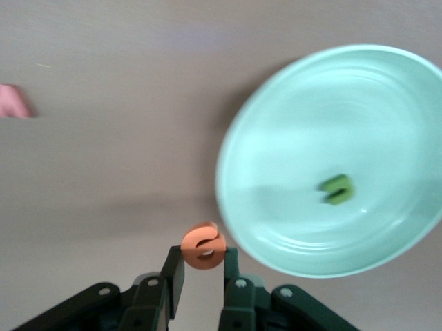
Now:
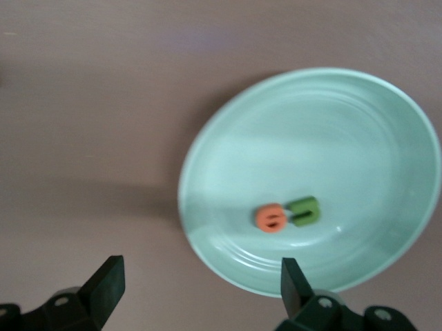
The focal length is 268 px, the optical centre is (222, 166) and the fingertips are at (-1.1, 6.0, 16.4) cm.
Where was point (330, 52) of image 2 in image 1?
[340, 32]
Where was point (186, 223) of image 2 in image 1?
[230, 218]
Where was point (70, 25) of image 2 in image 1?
[95, 48]
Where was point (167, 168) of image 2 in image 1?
[203, 168]
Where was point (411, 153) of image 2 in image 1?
[435, 115]
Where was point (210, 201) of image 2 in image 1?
[248, 194]
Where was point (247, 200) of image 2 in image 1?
[282, 188]
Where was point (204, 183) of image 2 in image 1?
[240, 177]
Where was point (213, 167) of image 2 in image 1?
[246, 160]
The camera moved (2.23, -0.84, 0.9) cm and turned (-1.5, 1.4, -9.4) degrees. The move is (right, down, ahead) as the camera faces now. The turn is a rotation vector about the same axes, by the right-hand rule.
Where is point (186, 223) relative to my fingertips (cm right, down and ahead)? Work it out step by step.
Match in image 1: (230, 218)
Lens distortion: small
Corrected for the turn = (230, 218) rotated by (1.5, -1.4, 9.4) degrees = (215, 211)
Parallax in x = 215 - 186 = 29 px
Pixels from centre = 215 - 222 = -7 px
Depth = (focal length * move right - pixels from centre * move ahead) / parallax = (268 * 2.23 - (-7) * 0.9) / 29 = (597.64 - (-6.3)) / 29 = 603.94 / 29 = 20.8 cm
Right of the camera = (x - centre x) * depth / focal length = (186 - 222) * 20.8 / 268 = -2.8 cm
Down from the camera = (y - centre y) * depth / focal length = (223 - 166) * 20.8 / 268 = 4.4 cm
Offset = (right, down, depth) - fingertips = (-2.8, 4.4, 20.8) - (-1.1, 6.0, 16.4) = (-1.7, -1.6, 4.4) cm
Between the fingers? no
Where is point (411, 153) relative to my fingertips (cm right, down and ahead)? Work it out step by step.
Match in image 1: (435, 115)
Lens distortion: small
Corrected for the turn = (435, 115) rotated by (1.5, -1.4, 9.4) degrees = (431, 143)
Parallax in x = 431 - 411 = 20 px
Pixels from centre = 431 - 222 = 209 px
Depth = (focal length * move right - pixels from centre * move ahead) / parallax = (268 * 2.23 - 209 * 0.9) / 20 = (597.64 - 188.1) / 20 = 409.54 / 20 = 20.5 cm
Right of the camera: about 14.7 cm
Down from the camera: about -1.0 cm
Offset = (right, down, depth) - fingertips = (14.7, -1.0, 20.5) - (-1.1, 6.0, 16.4) = (15.8, -7.0, 4.1) cm
Between the fingers? no
